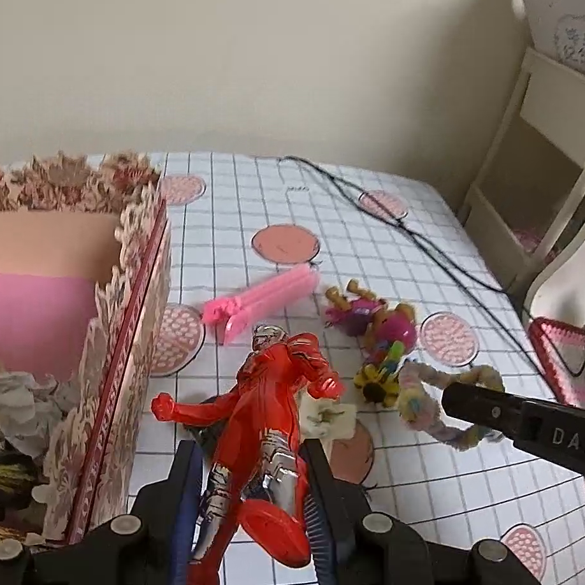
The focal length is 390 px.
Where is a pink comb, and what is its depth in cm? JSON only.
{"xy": [231, 313], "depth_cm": 28.7}
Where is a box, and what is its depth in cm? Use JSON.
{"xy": [54, 250], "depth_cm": 29.1}
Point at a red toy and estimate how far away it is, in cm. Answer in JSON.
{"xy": [255, 489], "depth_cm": 9.6}
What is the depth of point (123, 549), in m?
0.07
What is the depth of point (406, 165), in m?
0.53
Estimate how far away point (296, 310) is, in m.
0.33
